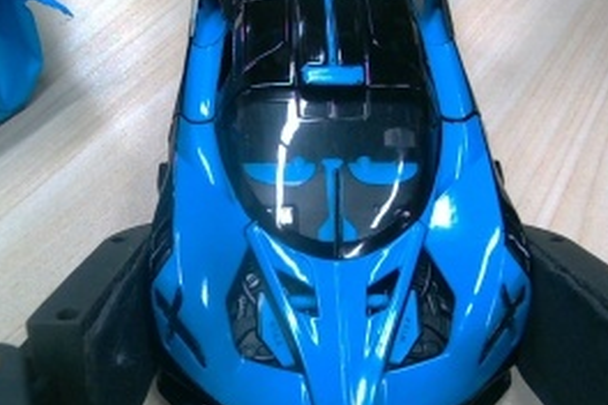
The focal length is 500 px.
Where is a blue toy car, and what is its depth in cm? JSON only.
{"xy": [342, 258], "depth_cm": 7.9}
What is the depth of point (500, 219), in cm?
8.3
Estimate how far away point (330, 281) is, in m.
0.08
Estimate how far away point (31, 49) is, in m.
0.12
